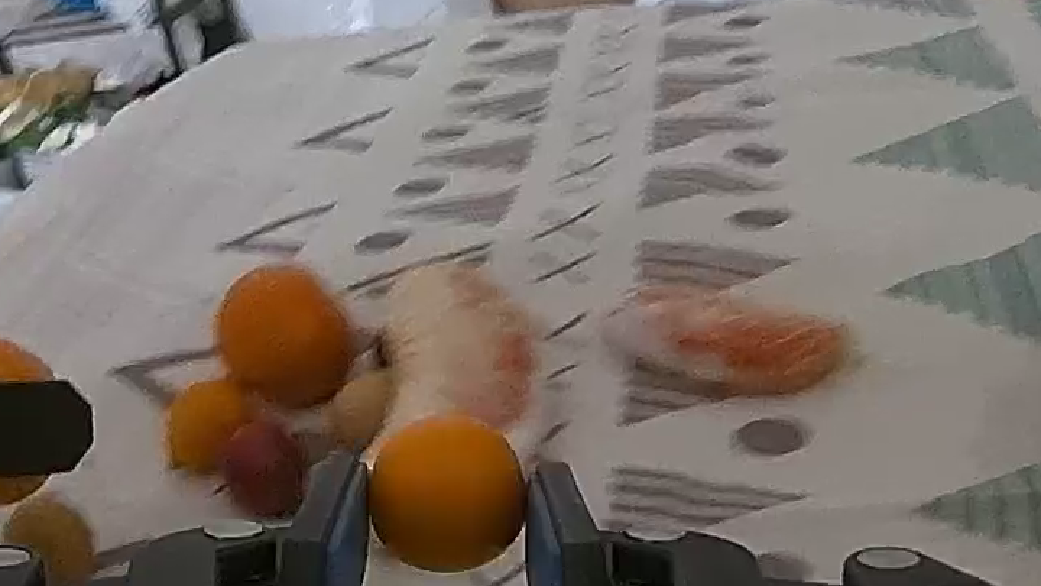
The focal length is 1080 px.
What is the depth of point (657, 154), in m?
0.389
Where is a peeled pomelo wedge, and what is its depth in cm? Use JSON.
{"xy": [464, 349], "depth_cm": 27.4}
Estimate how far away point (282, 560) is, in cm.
10.0
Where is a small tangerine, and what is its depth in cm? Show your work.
Pixel: (447, 489)
Edge pixels: (447, 415), (447, 572)
Span in pixels = 572 − 415 = 157 px
Physical span ≈ 1.9 cm
Distance from the camera = focal length × physical span ÷ span in pixels = 1080 × 1.9 ÷ 157 = 13.1 cm
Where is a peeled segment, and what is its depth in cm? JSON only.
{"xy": [729, 345], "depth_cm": 27.3}
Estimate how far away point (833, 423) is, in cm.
25.7
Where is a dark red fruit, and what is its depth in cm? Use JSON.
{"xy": [262, 465], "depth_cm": 26.6}
